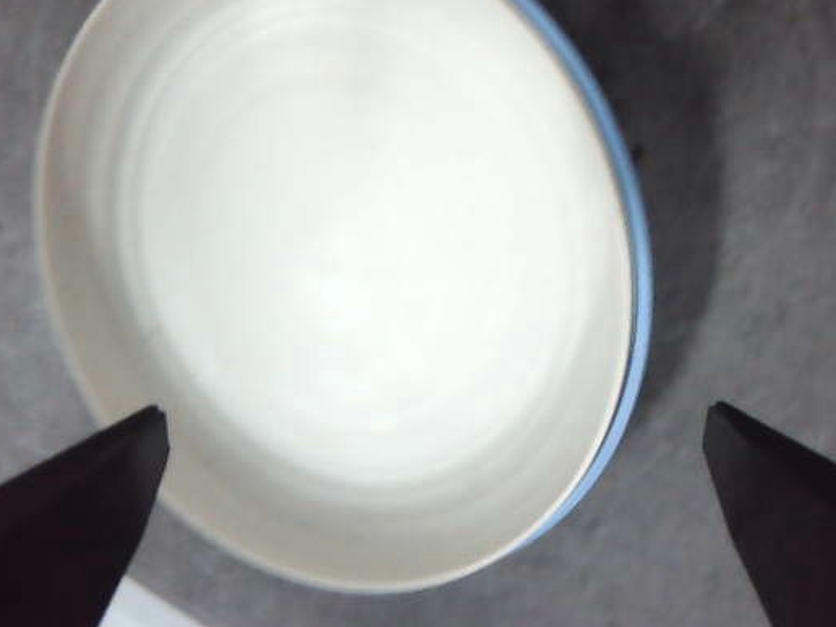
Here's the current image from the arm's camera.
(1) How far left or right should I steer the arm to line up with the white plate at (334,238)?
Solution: 3.5 centimetres to the left
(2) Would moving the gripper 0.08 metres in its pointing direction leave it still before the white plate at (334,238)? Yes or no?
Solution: Yes
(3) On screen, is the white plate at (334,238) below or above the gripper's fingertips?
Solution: Above
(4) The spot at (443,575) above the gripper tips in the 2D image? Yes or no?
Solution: No
